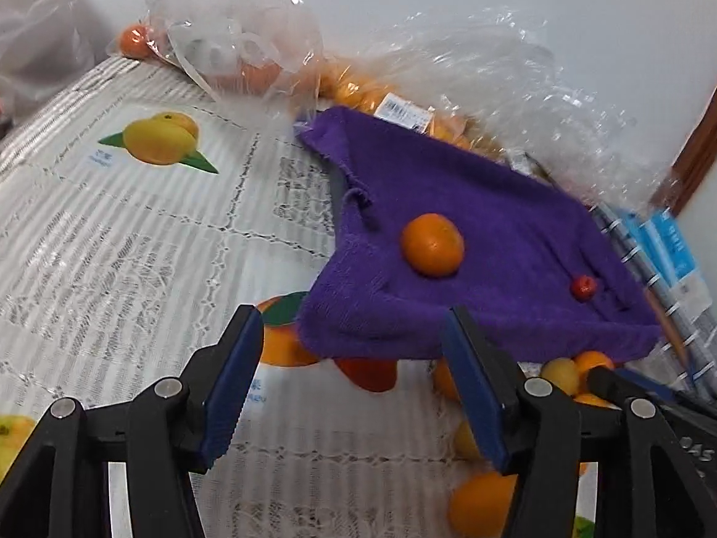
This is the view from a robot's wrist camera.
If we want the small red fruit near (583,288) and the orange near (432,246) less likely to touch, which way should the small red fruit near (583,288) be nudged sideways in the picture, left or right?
right
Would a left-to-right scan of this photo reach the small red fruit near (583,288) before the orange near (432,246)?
no
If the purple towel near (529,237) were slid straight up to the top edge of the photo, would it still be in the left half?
no
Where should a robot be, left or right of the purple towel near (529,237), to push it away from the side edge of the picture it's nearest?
right
